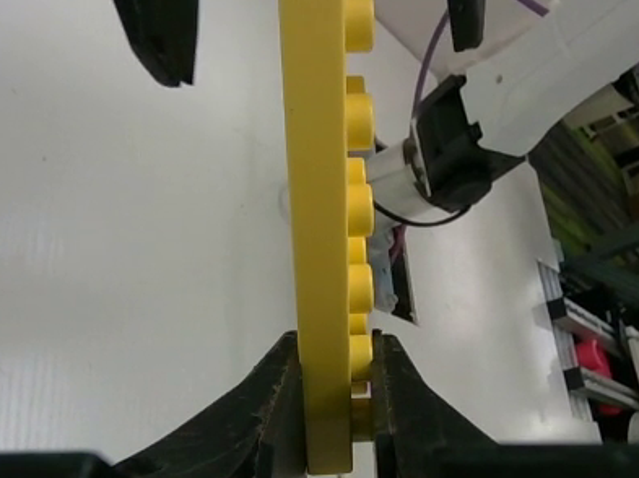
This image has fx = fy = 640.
The plate at (322, 171) is at a depth of 0.109 m.
From the lens, the surface at (93, 117) is about 0.406 m away.
The distance of the surface at (270, 425) from the plate at (322, 171) is about 0.043 m.
The surface at (121, 410) has a depth from the camera of 0.343 m.
Taking the surface at (303, 314) as the reference, the surface at (490, 374) is farther away by 0.568 m.
